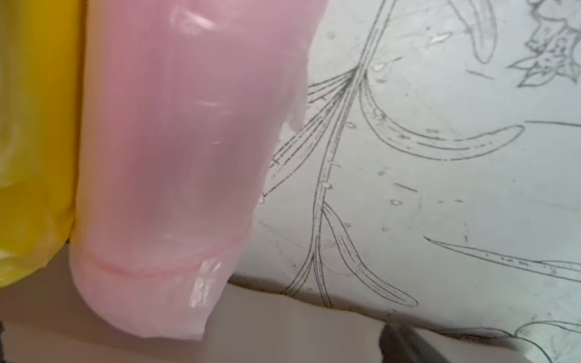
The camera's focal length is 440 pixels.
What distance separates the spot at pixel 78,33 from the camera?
It's about 8.5 centimeters away.
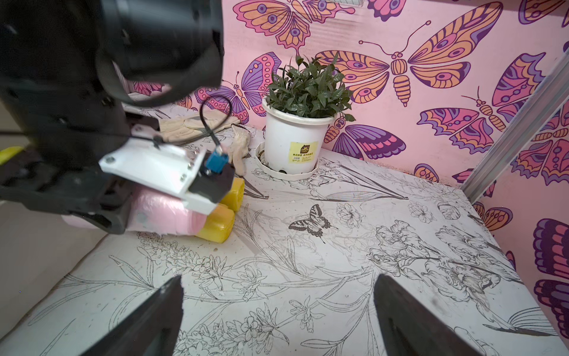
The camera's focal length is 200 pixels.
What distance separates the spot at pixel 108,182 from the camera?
It's about 14.5 centimeters away.
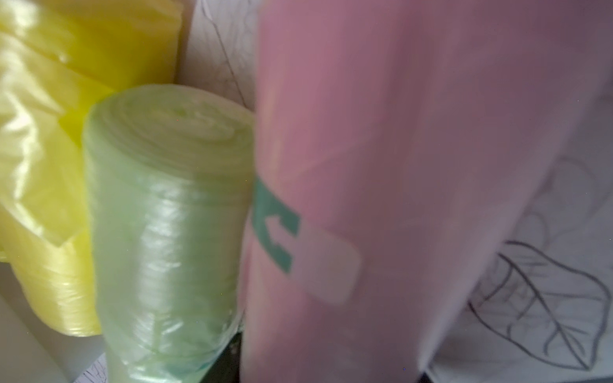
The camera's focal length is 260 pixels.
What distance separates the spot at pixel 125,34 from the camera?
It's about 6.5 centimeters away.
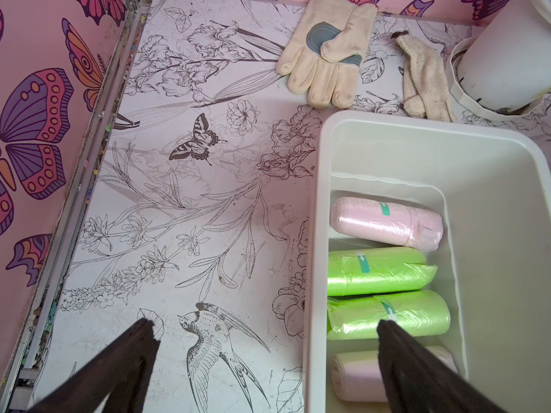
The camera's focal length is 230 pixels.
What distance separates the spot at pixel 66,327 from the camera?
It's about 28.2 centimeters away.
